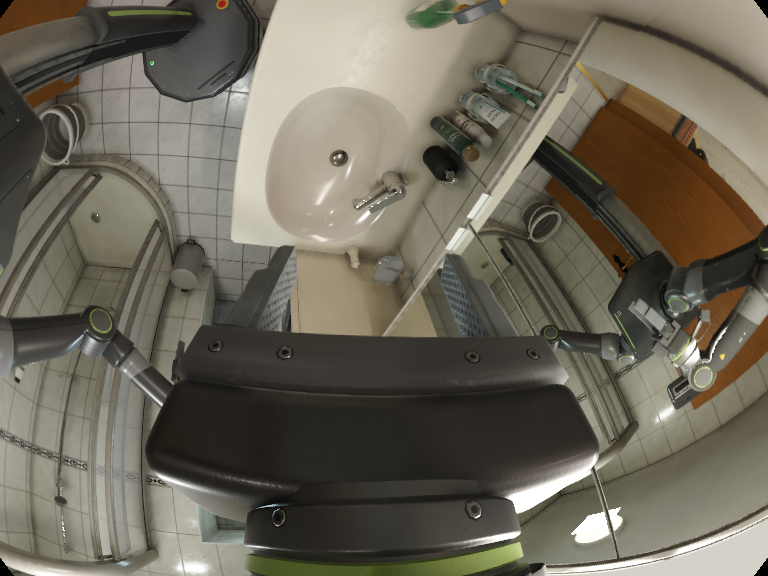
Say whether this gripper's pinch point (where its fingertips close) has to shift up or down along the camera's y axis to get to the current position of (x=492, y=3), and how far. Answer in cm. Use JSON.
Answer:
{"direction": "up", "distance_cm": 44.6}

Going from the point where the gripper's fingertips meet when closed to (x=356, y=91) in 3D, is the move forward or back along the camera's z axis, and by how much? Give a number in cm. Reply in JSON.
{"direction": "forward", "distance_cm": 41.8}

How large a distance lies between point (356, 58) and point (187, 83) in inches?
32.84

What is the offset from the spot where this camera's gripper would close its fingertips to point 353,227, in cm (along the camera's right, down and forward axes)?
(-9.5, -18.9, 76.9)

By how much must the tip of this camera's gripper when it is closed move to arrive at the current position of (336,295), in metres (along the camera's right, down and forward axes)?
(-0.140, 0.037, 0.710)

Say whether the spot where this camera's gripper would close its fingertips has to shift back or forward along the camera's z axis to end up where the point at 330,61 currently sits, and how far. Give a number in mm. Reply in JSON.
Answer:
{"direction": "forward", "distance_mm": 338}

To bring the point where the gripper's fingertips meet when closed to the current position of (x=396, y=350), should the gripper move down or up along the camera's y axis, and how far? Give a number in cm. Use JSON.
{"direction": "down", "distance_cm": 3.1}

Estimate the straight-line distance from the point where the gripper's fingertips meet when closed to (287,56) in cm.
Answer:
63.0

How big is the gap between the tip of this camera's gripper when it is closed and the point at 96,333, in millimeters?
613

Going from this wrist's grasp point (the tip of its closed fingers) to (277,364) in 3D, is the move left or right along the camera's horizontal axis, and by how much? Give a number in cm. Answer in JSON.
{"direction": "left", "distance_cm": 1.9}

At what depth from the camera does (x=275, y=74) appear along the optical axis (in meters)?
0.49

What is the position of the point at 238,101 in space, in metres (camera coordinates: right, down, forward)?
(-0.732, -0.939, 1.075)

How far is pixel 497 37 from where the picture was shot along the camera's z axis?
1.613 ft

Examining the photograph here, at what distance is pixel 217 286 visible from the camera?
2021mm

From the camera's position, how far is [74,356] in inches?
37.15

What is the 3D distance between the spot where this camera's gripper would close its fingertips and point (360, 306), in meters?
0.73

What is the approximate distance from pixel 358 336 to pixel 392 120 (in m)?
0.75

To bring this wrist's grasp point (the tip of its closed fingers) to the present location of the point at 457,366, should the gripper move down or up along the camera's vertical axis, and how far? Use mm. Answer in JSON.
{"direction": "down", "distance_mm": 35}

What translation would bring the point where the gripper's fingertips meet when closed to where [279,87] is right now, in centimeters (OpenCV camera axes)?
(-23.9, -46.0, 35.7)

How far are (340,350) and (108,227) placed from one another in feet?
7.39
